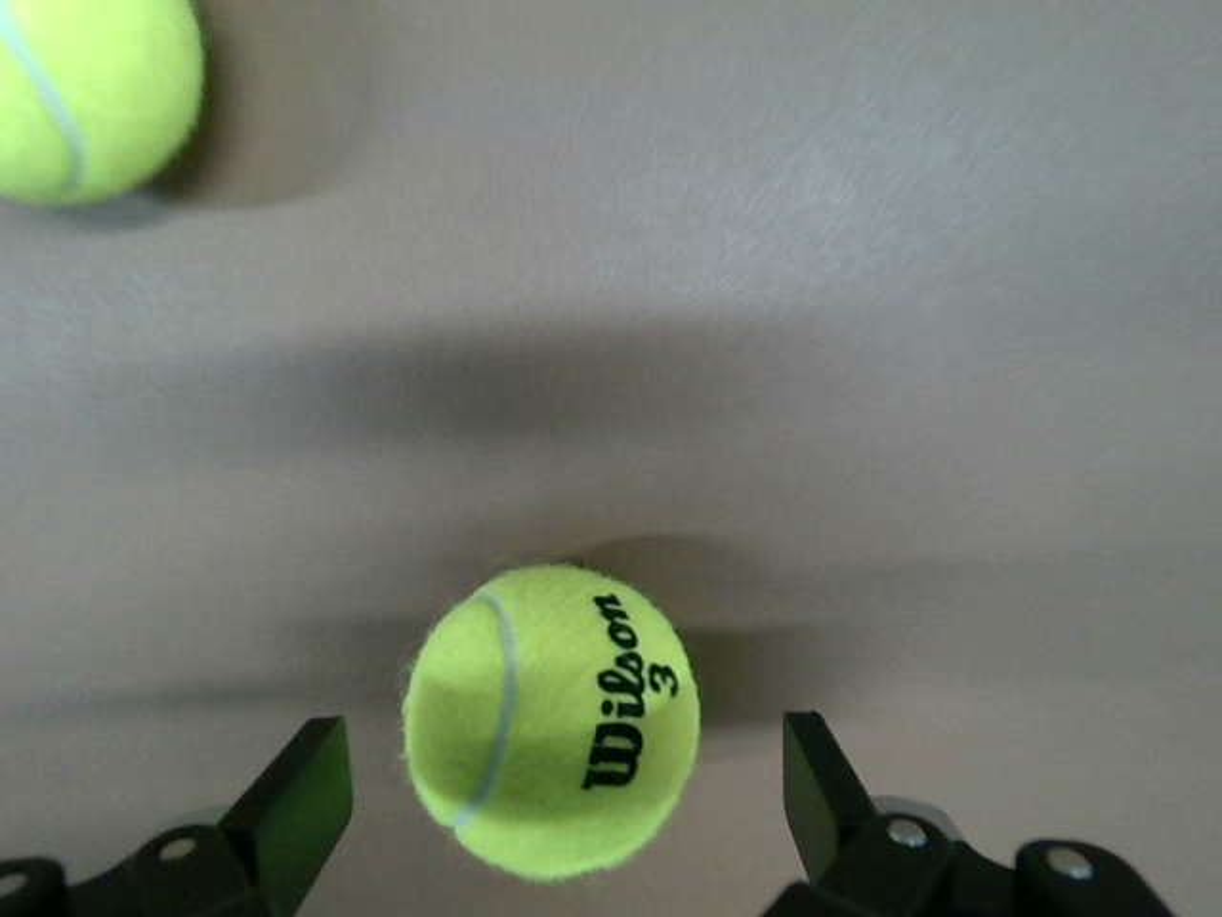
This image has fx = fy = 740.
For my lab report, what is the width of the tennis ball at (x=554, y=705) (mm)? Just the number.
63
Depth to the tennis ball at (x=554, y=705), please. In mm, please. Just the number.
146
